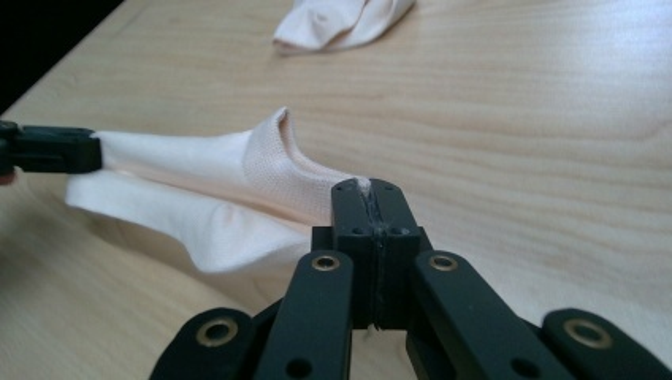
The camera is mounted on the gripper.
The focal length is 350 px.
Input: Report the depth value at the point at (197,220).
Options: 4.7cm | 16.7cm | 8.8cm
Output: 16.7cm
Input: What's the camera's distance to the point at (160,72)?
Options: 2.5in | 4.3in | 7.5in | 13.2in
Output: 13.2in
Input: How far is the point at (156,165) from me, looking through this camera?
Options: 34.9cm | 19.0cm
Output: 19.0cm
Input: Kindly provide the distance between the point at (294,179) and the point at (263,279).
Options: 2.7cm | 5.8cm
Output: 5.8cm
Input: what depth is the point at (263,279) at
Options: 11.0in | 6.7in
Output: 6.7in
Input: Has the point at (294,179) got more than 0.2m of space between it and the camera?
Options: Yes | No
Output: No
